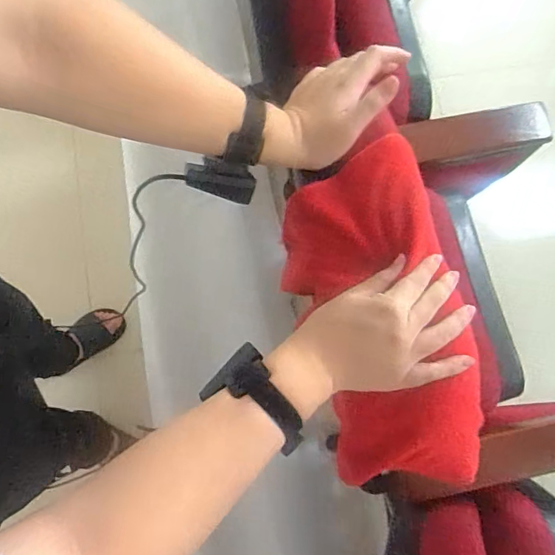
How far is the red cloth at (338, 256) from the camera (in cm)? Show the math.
Endpoints: (364, 145), (466, 484)
Physical span ≈ 35.6 cm
Span in the image = √((466 − 364)² + (484 − 145)²) = 354 px
Focal length ≈ 470 px
Depth = focal length × physical span / span in the image = 470 × 35.6 / 354 = 47.3 cm
